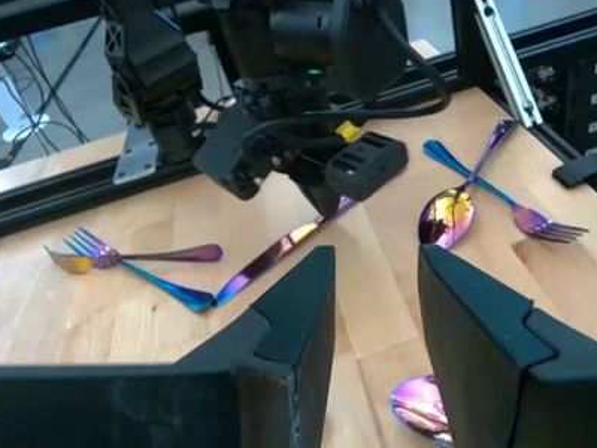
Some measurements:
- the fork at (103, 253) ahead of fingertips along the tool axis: 12.9 in
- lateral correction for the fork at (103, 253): left
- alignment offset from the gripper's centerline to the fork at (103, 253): 9.7 in left, then 6.7 in down
